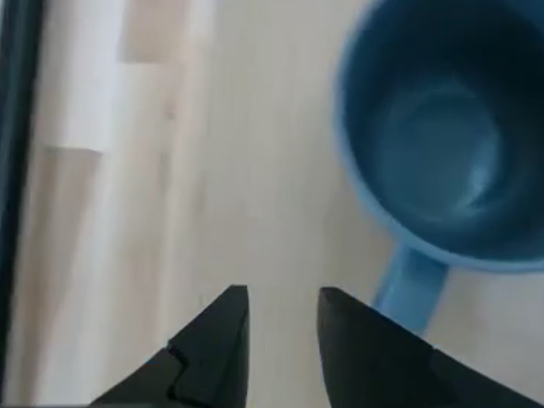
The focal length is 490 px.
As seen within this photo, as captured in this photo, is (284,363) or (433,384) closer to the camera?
(433,384)

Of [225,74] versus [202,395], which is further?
[225,74]

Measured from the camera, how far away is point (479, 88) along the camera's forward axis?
202mm

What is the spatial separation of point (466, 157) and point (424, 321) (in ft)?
0.31

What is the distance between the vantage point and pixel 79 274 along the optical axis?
0.944 feet

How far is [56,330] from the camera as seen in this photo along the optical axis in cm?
28.8

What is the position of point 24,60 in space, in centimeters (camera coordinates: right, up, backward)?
(-15.3, 8.9, -29.4)

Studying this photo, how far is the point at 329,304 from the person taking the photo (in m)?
0.10

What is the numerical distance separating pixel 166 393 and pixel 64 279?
0.848 feet

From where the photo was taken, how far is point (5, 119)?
0.29 metres

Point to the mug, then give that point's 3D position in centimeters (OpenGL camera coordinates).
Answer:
(507, 97), at (9.1, 4.1, -19.6)

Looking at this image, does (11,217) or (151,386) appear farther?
(11,217)

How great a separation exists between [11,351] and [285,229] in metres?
0.20

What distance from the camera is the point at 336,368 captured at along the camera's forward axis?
0.09 meters

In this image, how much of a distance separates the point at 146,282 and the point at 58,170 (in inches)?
3.56

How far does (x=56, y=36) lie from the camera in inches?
11.86

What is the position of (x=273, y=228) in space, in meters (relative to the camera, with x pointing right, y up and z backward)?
(0.000, -0.011, -0.224)

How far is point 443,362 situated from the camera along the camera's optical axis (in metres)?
0.07
